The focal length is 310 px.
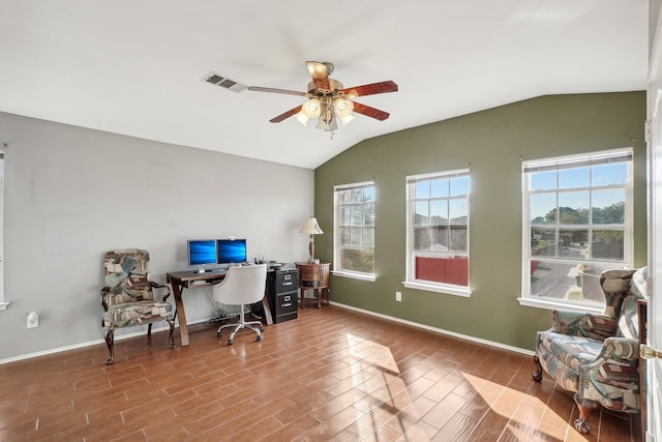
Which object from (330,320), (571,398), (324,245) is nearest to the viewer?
(571,398)

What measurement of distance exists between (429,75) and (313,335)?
318cm

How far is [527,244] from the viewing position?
10.8ft

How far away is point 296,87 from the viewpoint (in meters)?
3.12

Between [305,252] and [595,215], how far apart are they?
4111mm

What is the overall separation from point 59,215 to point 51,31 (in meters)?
1.93

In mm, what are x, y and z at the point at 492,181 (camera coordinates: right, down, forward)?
(1852, -450, 3529)

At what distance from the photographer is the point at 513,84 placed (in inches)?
118

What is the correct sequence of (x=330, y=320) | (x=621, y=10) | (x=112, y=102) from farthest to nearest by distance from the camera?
(x=330, y=320) > (x=112, y=102) > (x=621, y=10)

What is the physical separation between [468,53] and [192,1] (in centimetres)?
208

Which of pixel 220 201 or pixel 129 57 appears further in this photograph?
pixel 220 201

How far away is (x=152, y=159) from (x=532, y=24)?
412 cm

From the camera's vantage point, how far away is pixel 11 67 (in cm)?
251

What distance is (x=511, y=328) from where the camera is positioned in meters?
3.35

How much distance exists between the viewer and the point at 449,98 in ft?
11.0

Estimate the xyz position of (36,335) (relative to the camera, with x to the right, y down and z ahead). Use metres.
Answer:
(-3.04, 1.18, 3.18)

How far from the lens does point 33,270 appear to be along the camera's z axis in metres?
3.18

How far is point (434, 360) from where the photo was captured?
314 centimetres

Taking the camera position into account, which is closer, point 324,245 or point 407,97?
point 407,97

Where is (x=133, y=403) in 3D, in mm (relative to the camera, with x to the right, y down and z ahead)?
(-1513, 1398, 2369)

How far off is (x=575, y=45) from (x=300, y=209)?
4216mm

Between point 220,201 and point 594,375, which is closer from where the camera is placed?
point 594,375

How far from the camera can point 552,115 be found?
10.2 feet
